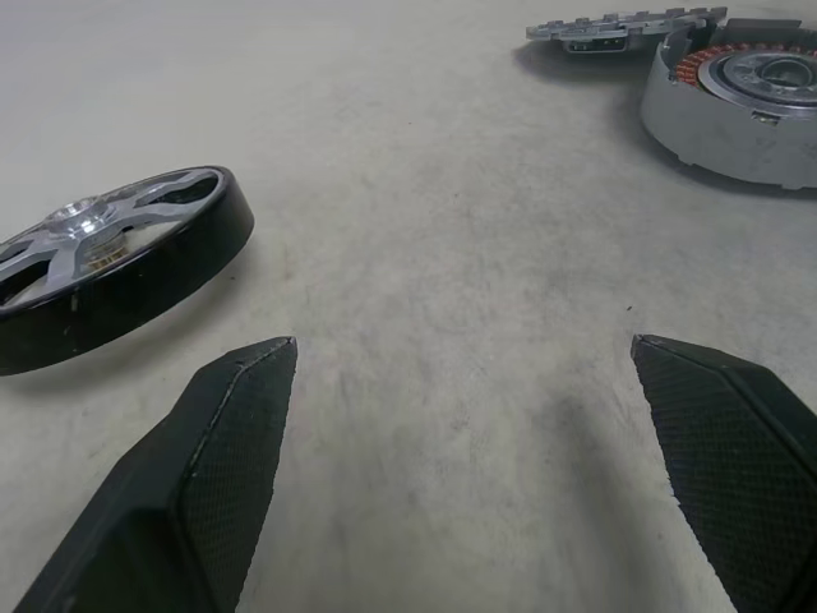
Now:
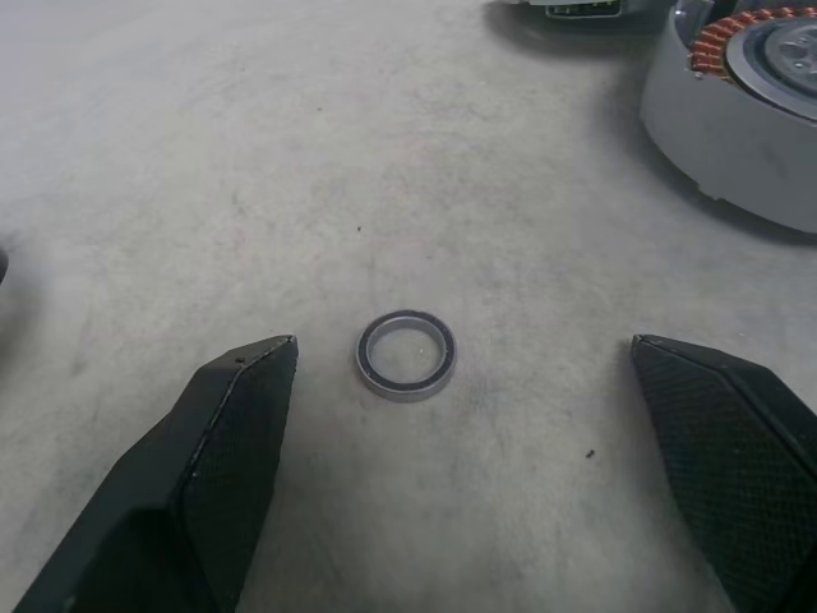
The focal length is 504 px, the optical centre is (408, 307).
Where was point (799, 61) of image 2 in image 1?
[746, 76]
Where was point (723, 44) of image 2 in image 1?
[696, 66]
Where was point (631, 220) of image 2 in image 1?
[640, 183]
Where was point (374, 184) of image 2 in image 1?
[460, 168]
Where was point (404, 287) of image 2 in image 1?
[493, 226]
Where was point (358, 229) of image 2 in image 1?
[455, 195]
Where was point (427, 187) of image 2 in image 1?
[497, 169]
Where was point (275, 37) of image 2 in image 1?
[363, 77]
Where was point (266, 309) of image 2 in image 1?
[403, 242]
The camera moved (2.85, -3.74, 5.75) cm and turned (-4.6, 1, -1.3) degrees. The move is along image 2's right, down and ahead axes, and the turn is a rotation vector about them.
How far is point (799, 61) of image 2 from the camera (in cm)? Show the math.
Same point in image 1: (746, 76)
Lens distortion: small
With the camera's turn undone = (746, 76) rotated by (4.6, -1, 1.3) degrees = (752, 36)
Parallax in x = 752 − 799 = -47 px
Pixels from centre = 752 − 408 = 344 px
Depth = (focal length × move right − pixels from centre × move ahead) ÷ parallax = (504 × 2.85 − 344 × 5.75) ÷ (-47) = (1436.4 − 1978) ÷ (-47) = -541.6 ÷ (-47) = 11.5 cm
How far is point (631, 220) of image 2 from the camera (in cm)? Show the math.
Same point in image 1: (640, 183)
Lens distortion: small
With the camera's turn undone = (640, 183) rotated by (4.6, -1, 1.3) degrees = (638, 146)
Parallax in y = 146 − 220 = -74 px
Pixels from centre = 146 − 307 = -161 px
Depth = (focal length × move down − pixels from centre × move ahead) ÷ parallax = (504 × (-3.74) − (-161) × 5.75) ÷ (-74) = (-1884.96 − (-925.75)) ÷ (-74) = -959.21 ÷ (-74) = 13.0 cm
